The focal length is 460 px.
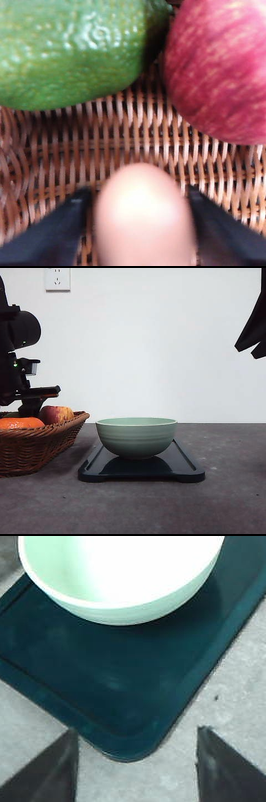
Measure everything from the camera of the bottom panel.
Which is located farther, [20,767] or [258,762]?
[20,767]

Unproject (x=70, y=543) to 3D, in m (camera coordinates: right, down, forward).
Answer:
(-0.046, -0.091, 0.329)

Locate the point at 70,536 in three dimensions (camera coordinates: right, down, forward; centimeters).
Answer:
(-4.6, -9.6, 32.9)

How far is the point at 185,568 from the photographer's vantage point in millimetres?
317

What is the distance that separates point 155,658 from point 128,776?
78mm

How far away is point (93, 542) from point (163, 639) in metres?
0.09

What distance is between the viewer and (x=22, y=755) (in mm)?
295

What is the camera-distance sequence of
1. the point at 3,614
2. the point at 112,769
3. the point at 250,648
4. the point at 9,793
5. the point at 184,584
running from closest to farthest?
the point at 9,793, the point at 184,584, the point at 112,769, the point at 250,648, the point at 3,614

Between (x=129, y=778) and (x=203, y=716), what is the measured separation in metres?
0.06

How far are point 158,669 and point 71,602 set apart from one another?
0.245 feet

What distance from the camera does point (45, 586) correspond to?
272 millimetres

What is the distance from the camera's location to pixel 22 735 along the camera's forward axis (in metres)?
0.30

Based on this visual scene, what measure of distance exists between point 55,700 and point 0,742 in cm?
4.4

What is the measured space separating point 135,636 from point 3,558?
141 millimetres

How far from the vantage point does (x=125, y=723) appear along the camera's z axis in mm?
289

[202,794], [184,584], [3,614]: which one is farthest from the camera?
[3,614]

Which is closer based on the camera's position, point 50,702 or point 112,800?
point 112,800

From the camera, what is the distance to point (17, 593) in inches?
13.80

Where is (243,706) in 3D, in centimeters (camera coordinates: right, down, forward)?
(6.8, 2.3, 28.7)

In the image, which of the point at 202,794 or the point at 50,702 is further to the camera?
the point at 50,702

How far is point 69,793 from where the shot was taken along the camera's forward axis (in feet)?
0.36

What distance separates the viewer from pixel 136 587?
326 millimetres

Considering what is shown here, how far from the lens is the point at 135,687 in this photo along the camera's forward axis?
0.30 metres
